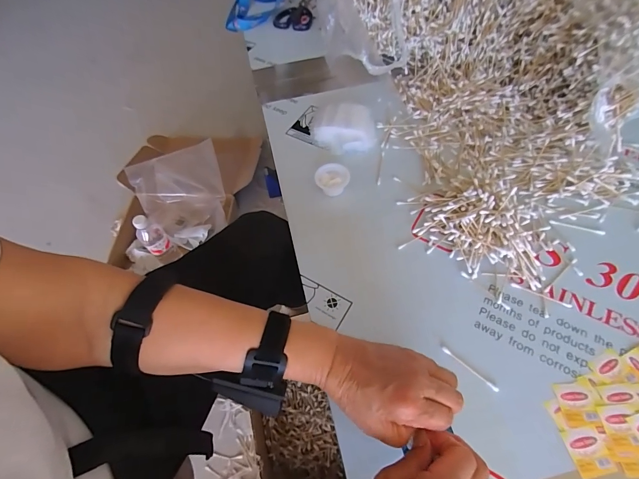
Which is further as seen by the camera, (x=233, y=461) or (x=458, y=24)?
(x=233, y=461)

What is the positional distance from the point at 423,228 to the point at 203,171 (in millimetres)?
752

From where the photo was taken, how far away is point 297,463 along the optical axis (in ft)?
2.229

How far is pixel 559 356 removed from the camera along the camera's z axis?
1.306ft

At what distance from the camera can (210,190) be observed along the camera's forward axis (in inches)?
39.86

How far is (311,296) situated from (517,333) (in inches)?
10.43

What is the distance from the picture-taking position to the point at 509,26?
589mm

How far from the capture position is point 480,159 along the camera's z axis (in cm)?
54.2

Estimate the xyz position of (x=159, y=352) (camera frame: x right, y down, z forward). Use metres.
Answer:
(-0.126, 0.088, 0.261)

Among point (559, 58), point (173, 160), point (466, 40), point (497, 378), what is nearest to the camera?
point (497, 378)

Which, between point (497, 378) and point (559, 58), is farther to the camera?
point (559, 58)

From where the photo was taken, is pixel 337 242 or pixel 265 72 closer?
pixel 337 242

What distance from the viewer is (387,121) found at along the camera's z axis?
60.2 centimetres

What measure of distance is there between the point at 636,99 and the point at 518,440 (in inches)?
18.64

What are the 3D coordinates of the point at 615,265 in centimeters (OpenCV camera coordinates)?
(40.0, 3.5, 45.0)

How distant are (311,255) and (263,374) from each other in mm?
219

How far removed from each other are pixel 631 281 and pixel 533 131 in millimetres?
269

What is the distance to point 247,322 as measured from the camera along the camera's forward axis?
0.967 ft

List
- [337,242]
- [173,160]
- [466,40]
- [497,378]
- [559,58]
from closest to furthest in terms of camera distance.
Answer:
[497,378], [337,242], [559,58], [466,40], [173,160]

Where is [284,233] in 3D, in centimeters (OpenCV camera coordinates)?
(-5.3, -0.9, 50.9)

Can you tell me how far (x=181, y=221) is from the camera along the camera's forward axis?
3.341ft

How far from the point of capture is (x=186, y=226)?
100.5cm

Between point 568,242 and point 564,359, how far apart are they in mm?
167
